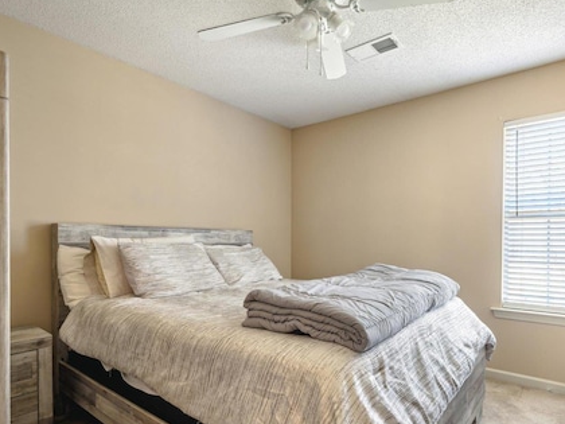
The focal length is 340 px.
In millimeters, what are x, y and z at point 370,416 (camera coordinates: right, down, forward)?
(274, 631, 968)

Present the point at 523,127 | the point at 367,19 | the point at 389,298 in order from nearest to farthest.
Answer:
the point at 389,298, the point at 367,19, the point at 523,127

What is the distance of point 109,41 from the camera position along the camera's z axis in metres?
2.65

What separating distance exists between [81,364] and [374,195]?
273cm

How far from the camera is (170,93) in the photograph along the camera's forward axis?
320cm

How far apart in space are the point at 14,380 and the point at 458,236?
313 cm

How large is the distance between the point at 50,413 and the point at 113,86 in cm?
225

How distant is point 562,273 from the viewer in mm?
2278

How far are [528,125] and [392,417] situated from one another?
2580mm

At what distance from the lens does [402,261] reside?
124 inches

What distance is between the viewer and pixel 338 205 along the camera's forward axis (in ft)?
12.3

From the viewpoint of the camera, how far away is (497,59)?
7.89ft

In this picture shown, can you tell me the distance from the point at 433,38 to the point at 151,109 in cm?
226

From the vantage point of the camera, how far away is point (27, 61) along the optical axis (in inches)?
99.0

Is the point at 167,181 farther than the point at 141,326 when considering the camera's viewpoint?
Yes

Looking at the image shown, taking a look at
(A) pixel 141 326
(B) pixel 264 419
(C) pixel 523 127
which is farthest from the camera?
(C) pixel 523 127

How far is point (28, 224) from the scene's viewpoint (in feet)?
8.08

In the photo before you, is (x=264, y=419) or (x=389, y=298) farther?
(x=389, y=298)

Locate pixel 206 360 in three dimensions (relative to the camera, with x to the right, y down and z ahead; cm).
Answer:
(-29, 59, 136)

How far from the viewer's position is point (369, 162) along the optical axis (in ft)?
11.5

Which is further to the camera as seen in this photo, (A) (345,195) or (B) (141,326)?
(A) (345,195)

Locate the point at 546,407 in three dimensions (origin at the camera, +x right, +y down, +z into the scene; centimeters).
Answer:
(182, 135, 200)

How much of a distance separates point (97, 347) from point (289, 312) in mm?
1252
